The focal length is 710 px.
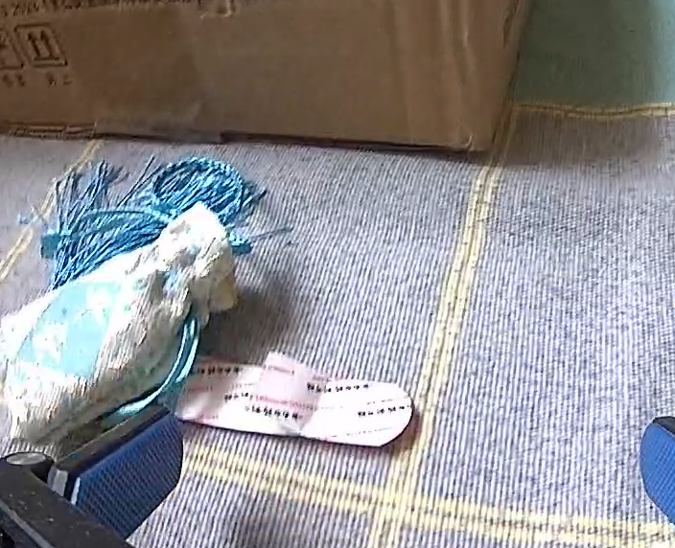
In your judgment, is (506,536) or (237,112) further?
(237,112)

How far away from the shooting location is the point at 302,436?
17.1 cm

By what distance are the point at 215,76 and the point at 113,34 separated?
0.128ft

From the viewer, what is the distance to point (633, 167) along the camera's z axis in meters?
0.209

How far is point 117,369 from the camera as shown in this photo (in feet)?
0.549

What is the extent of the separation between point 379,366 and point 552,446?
0.160 ft

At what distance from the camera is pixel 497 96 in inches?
8.60

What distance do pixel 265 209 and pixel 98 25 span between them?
0.284 ft

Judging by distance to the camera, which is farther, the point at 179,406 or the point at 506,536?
the point at 179,406

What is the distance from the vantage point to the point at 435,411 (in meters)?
0.170

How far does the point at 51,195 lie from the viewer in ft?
0.817

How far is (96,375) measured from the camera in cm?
16.5

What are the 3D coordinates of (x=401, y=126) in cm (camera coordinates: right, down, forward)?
(2.0, -4.6, 22.1)

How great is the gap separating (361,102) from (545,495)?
130 mm

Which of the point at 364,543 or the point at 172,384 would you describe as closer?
the point at 364,543

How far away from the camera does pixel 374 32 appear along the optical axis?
196mm

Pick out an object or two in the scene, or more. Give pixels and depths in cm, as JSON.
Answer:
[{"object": "blue-and-white fabric pouch", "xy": [113, 313], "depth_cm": 17.3}, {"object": "pink printed strip", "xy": [304, 409], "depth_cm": 17.1}, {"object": "grey checked blanket", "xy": [631, 267], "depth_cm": 18.6}]

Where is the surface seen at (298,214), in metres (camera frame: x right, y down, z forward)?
(-0.012, -0.018, 0.221)
